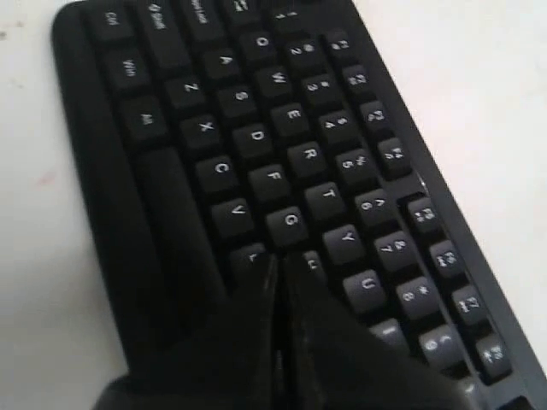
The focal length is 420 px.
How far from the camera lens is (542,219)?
0.216 meters

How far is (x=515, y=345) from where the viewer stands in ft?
0.552

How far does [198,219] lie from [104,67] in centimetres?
7.6

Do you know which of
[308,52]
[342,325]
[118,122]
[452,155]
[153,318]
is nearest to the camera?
[342,325]

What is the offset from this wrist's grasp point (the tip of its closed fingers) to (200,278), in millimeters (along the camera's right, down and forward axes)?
(-28, 0, 35)

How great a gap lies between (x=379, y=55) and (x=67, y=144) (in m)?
0.148

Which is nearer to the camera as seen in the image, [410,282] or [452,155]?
[410,282]

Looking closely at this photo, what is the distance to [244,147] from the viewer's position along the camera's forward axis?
173 millimetres

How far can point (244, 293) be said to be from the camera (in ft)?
0.296

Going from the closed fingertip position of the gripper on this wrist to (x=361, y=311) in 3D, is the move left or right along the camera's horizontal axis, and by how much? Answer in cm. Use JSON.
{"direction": "right", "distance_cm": 3.2}

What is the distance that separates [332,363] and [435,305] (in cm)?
11.8

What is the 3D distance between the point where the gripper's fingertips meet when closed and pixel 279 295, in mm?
20

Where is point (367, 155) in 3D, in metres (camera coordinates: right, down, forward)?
(0.042, -0.014, 0.185)

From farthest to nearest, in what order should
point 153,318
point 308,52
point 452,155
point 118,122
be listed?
point 452,155, point 308,52, point 118,122, point 153,318

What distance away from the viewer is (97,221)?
0.161 metres

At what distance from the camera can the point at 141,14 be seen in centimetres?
18.6

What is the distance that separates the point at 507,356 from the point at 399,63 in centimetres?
15.0

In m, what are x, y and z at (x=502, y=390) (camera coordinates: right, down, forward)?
(0.088, 0.077, 0.162)

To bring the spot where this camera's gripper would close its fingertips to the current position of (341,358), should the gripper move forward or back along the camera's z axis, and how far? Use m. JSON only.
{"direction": "back", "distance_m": 0.056}

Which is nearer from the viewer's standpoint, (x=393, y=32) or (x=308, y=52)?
(x=308, y=52)

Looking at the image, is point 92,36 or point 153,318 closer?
point 153,318

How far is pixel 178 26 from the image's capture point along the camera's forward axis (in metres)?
0.188

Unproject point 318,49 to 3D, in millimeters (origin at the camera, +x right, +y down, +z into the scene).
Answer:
(21, -64, 196)

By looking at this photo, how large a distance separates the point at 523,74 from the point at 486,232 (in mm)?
104

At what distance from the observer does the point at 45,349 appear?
0.154m

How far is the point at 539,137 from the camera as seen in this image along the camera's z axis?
233mm

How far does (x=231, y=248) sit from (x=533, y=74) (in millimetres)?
208
